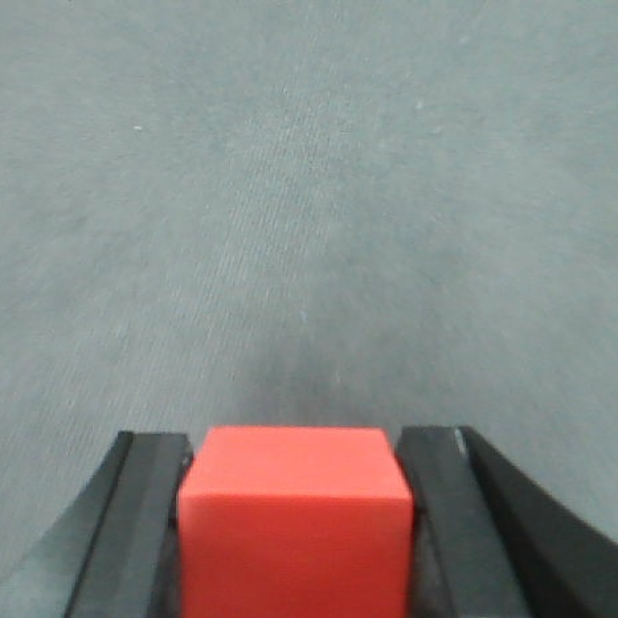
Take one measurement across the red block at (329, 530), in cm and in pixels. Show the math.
Actual size ≈ 3.2 cm
Opposite edges: (180, 530), (410, 530)
Apparent size = 410 - 180 = 230 px
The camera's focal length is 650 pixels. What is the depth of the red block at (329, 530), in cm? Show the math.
Distance from the camera = focal length × actual size / apparent size = 650 × 3.2 / 230 = 9.0 cm
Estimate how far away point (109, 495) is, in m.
0.093
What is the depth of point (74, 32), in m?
0.355
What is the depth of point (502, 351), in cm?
29.9
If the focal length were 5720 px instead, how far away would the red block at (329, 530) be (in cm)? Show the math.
Distance from the camera = focal length × actual size / apparent size = 5720 × 3.2 / 230 = 79.6 cm
